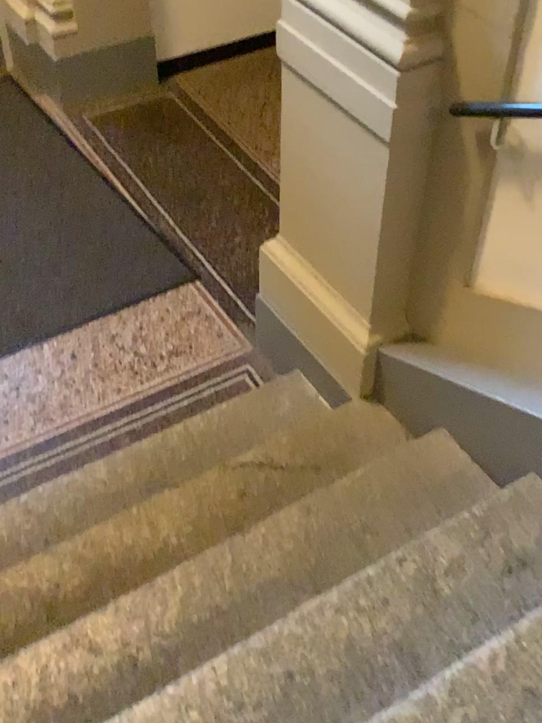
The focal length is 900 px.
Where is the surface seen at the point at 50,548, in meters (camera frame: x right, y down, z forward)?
(-0.62, 0.53, 2.55)

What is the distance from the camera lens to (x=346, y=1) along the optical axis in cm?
222

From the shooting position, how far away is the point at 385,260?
2508mm

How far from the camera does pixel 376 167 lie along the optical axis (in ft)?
7.62

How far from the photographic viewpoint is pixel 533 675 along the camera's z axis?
171 centimetres

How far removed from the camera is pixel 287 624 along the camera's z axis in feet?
6.46

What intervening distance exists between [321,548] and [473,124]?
1.12 metres

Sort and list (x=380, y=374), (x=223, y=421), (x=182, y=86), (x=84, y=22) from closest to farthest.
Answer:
(x=380, y=374), (x=223, y=421), (x=84, y=22), (x=182, y=86)

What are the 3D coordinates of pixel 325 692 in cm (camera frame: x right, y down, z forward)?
(11, 68, 185)

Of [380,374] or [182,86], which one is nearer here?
[380,374]

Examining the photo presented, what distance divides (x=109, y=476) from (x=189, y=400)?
0.47m

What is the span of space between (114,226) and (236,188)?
613 mm

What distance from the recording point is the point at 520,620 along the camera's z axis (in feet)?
6.00

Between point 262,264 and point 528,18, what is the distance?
1313 mm

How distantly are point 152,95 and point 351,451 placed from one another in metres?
2.77

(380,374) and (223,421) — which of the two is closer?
(380,374)

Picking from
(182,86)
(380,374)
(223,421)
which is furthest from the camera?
(182,86)

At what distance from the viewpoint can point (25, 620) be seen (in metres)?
2.29

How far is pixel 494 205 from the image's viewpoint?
223cm

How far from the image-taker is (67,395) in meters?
3.20

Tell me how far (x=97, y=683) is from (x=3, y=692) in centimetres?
21

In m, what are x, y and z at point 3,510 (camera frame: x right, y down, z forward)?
(-0.81, 0.45, 2.77)
